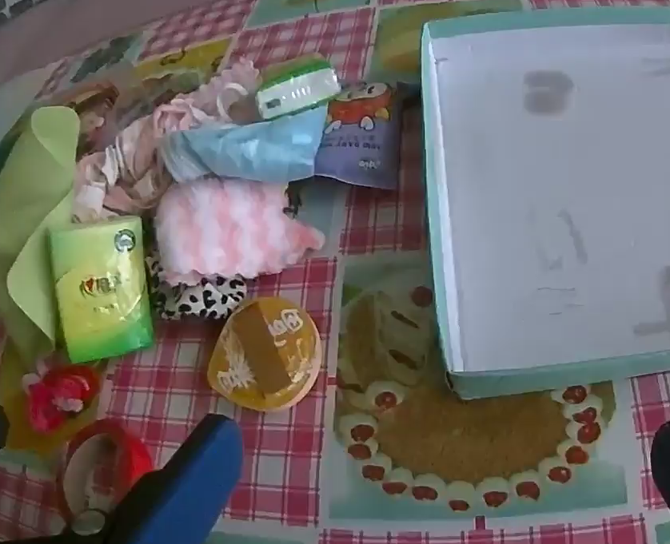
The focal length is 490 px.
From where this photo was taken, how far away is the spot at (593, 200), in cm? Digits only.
20.5
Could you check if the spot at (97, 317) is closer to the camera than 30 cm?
Yes
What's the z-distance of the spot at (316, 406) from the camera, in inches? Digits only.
7.8
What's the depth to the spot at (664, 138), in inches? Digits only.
8.2
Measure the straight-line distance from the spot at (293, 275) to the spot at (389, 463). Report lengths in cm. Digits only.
10.0
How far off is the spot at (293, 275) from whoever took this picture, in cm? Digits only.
23.5
